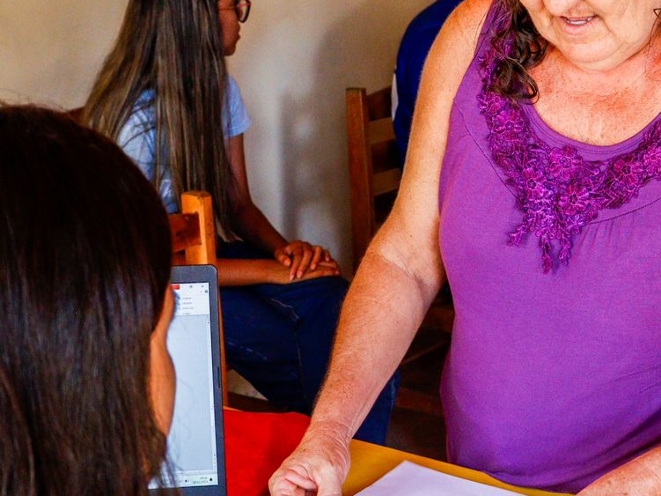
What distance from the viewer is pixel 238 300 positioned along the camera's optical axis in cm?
291

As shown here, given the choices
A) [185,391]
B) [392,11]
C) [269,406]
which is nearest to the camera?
[185,391]

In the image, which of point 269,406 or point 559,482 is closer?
point 559,482

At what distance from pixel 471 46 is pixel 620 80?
0.72ft

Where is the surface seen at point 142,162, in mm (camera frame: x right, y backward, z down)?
(-427, -2893, -194)

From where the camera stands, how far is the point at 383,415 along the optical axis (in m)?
2.76

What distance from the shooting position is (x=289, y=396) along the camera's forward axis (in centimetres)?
297

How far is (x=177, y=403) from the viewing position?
135cm

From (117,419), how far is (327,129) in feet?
10.9

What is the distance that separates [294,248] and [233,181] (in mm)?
269

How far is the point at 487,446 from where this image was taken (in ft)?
5.12

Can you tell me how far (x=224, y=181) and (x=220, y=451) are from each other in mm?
1711

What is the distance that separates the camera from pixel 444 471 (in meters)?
1.50

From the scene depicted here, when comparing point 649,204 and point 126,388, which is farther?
point 649,204

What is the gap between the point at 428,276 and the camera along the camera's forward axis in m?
1.67

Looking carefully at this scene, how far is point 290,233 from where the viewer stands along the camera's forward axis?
3.99m

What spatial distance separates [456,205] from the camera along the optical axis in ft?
5.03

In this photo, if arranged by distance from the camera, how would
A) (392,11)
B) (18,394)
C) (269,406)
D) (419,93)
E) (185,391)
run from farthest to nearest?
(392,11)
(269,406)
(419,93)
(185,391)
(18,394)

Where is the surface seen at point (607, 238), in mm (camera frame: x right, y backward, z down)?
(313, -1407, -11)

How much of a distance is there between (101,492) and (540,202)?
84 centimetres

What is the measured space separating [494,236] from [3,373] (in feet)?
2.93

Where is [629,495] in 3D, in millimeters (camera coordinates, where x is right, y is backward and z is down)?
(294, -1226, 243)
